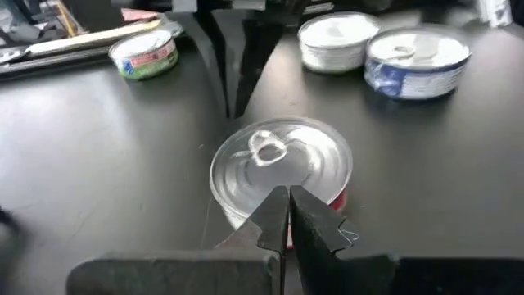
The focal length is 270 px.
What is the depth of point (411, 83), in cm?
22.3
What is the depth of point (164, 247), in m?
0.17
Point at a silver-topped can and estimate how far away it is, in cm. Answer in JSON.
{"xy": [417, 56], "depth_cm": 23.0}
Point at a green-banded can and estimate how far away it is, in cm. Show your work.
Position in the image: (144, 54)
Edge pixels: (115, 65), (174, 45)
Size in pixels = sqrt((174 - 115)^2 + (65 - 45)^2) = 62 px
True size: about 8.0 cm
Depth = focal length * true size / size in pixels = 270 * 8.0 / 62 = 34.8 cm
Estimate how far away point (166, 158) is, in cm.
22.9
